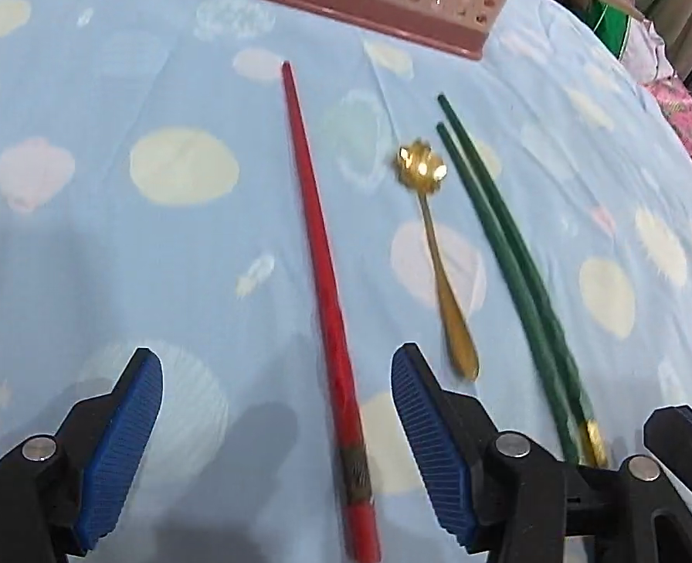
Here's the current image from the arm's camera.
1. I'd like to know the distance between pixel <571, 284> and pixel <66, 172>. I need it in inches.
9.4in
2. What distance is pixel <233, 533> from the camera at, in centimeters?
12.2cm
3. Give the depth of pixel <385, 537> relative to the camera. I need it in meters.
0.135m
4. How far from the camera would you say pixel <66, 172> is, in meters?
0.163m
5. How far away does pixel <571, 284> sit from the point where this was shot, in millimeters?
223mm
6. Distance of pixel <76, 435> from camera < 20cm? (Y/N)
Y
